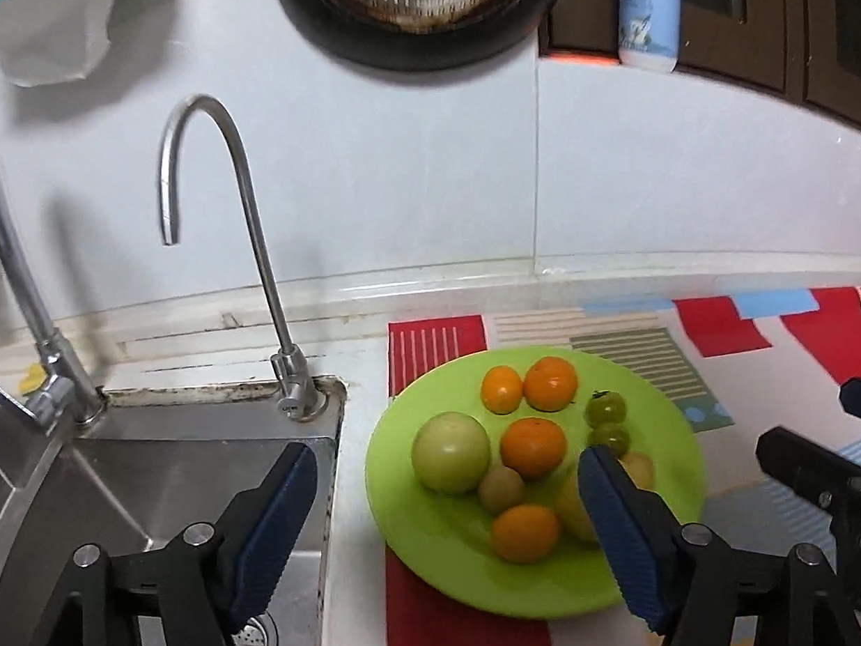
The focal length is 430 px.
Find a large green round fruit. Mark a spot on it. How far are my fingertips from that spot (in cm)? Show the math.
Where the fingertips would meet: at (446, 448), depth ≈ 13.1 cm
Large green round fruit: at (450, 453), depth ≈ 23.9 cm
Ahead = object depth - fingertip depth = 23.9 - 13.1 = 10.8 cm
Right of the fingertips ≈ 0.2 cm
Down from the fingertips ≈ 3.2 cm
Total distance = sqrt(ahead^2 + right^2 + down^2) = sqrt(10.8^2 + 0.2^2 + 3.2^2) = 11.3 cm
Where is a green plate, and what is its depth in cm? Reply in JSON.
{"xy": [442, 534], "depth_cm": 22.1}
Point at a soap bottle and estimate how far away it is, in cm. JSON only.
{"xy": [644, 37], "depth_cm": 29.0}
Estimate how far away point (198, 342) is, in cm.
39.5
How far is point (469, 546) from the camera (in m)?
0.216
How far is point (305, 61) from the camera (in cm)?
27.8
